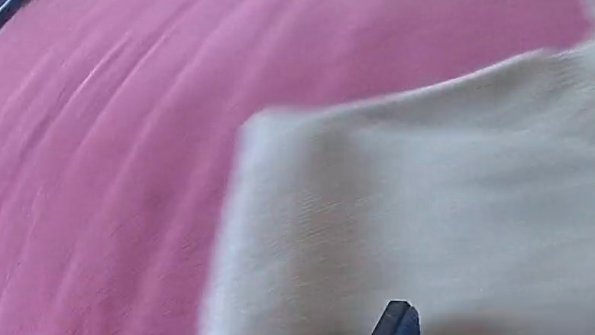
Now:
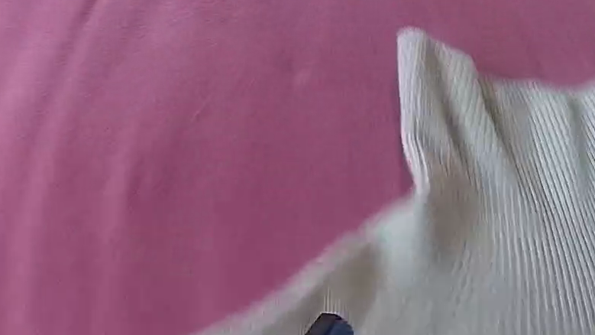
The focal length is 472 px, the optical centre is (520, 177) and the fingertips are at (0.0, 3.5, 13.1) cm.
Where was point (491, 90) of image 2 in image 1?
out of view
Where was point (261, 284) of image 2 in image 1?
[464, 70]
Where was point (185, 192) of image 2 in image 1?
[405, 38]
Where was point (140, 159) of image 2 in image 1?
[366, 26]
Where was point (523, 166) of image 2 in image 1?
out of view
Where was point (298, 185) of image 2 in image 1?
[503, 32]
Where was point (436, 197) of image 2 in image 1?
out of view
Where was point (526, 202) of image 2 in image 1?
out of view
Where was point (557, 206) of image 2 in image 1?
out of view
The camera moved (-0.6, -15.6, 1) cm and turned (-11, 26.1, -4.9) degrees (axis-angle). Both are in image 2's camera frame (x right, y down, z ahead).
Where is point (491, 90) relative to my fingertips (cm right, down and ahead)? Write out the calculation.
In image 1: out of view, so can't triangulate
Depth by eye ≈ 33.1 cm
Right of the camera = (x - centre x) * depth / focal length = (491 - 520) * 33.1 / 472 = -2.0 cm
Down from the camera = (y - centre y) * depth / focal length = (90 - 177) * 33.1 / 472 = -6.1 cm
From the fingertips = (right, down, depth) - fingertips = (-2.0, -6.1, 33.1) - (0.0, 3.5, 13.1) = (-2.0, -9.6, 20.0) cm
Would the fingertips close on that exact spot? no
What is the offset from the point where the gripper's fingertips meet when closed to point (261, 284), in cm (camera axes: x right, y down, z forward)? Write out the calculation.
In image 1: (464, 70)
Lens distortion: noticeable, but triangulation still works here
Without the rotation = (464, 70) rotated by (11, -26.1, 4.9) degrees = (217, -80)
Parallax in y = -80 - 284 = -364 px
Pixels from centre = -80 - 177 = -257 px
Depth = (focal length * move down - pixels from centre * move ahead) / parallax = (472 * (-15.6) - (-257) * 1) / (-364) = (-7363.2 - (-257)) / (-364) = -7106.2 / (-364) = 19.5 cm
Right of the camera ≈ -12.3 cm
Down from the camera ≈ 5.0 cm
From the fingertips = (right, down, depth) - fingertips = (-12.3, 5.0, 19.5) - (0.0, 3.5, 13.1) = (-12.3, 1.5, 6.4) cm
Would the fingertips close on that exact spot? no
